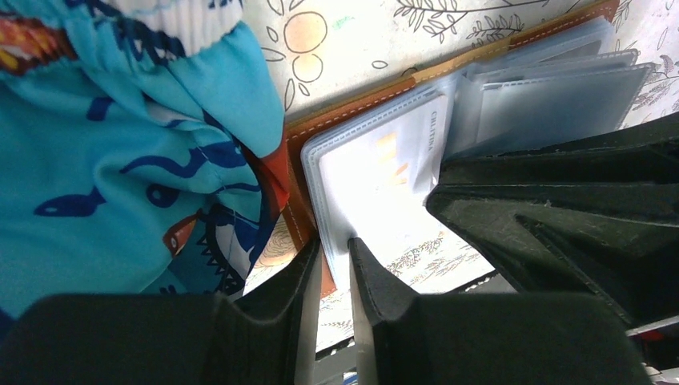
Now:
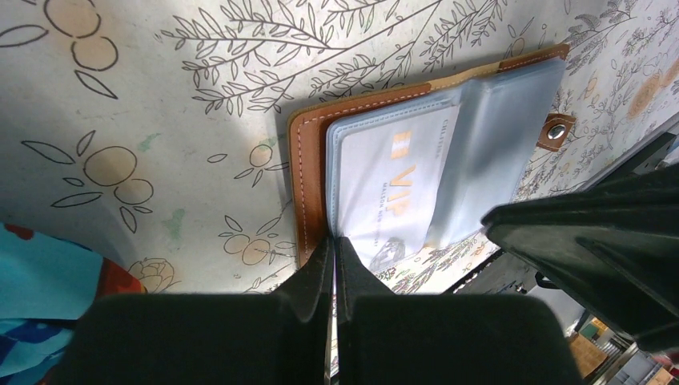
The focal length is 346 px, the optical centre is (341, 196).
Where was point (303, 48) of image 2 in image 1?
out of view
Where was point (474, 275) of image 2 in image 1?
[485, 279]
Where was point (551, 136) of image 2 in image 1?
hidden
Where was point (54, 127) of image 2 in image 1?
out of view
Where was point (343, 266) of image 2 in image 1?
on the gripper
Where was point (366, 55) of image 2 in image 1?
[520, 18]
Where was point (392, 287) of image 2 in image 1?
[428, 263]
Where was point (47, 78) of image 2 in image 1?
out of view
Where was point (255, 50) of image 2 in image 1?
out of view
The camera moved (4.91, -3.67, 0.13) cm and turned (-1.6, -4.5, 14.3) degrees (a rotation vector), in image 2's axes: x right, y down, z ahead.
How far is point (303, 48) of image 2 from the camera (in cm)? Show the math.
Same point in image 1: out of view, so can't triangulate
Estimated depth ≈ 10.6 cm
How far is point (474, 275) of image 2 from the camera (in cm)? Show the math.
Same point in image 1: (485, 279)
Lens distortion: small
With the camera's turn undone = (485, 279) rotated by (1.6, 4.5, -14.3) degrees = (533, 229)
Parallax in x = 533 − 474 = 59 px
Pixels from centre = 533 − 341 = 192 px
Depth = (focal length × move right − pixels from centre × move ahead) ÷ parallax = (346 × 4.91 − 192 × 0.13) ÷ 59 = (1698.86 − 24.96) ÷ 59 = 1673.9 ÷ 59 = 28.4 cm
